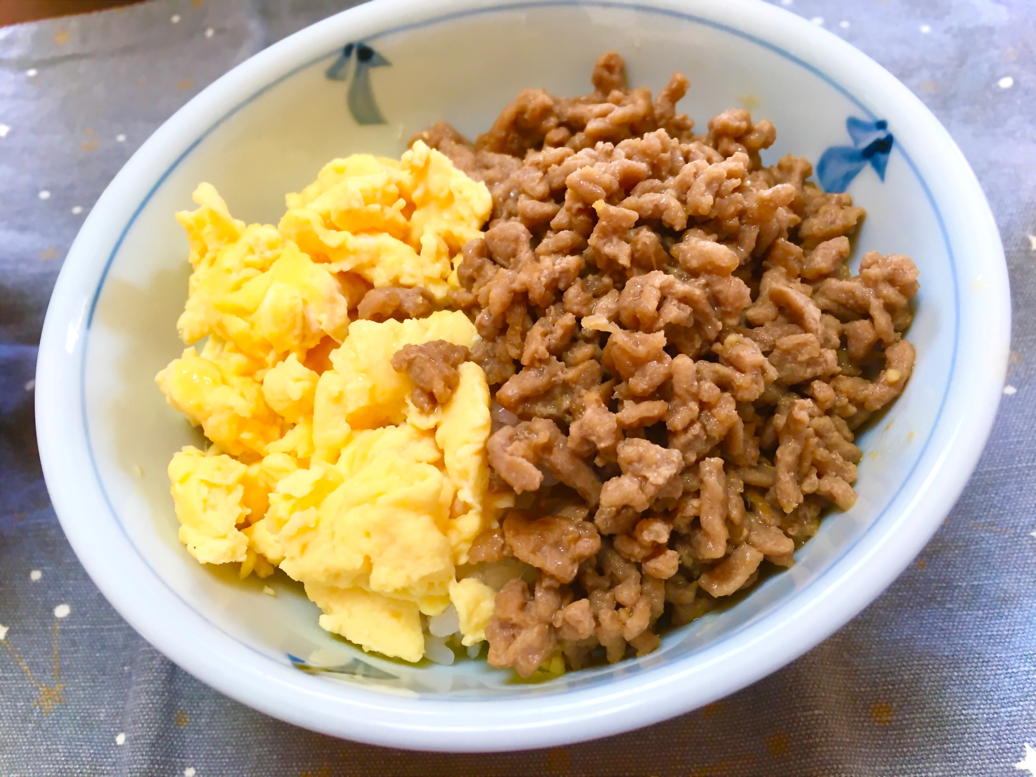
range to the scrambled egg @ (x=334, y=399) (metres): 0.149
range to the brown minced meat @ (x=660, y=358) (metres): 0.136
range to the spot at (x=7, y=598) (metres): 0.181
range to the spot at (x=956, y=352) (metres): 0.134
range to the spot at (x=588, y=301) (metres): 0.146
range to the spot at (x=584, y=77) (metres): 0.185
